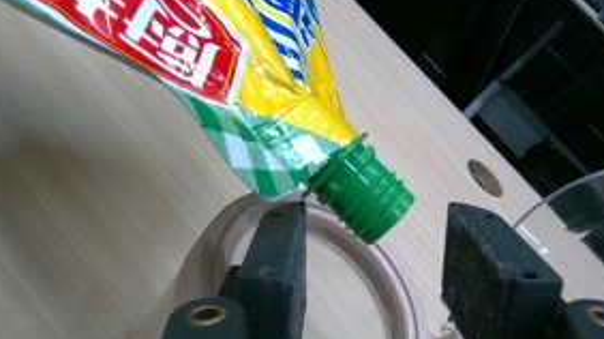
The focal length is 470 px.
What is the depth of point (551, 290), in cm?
7.4
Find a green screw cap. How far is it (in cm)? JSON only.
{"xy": [363, 189], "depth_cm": 10.4}
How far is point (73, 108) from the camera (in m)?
0.242
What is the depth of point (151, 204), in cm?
23.4
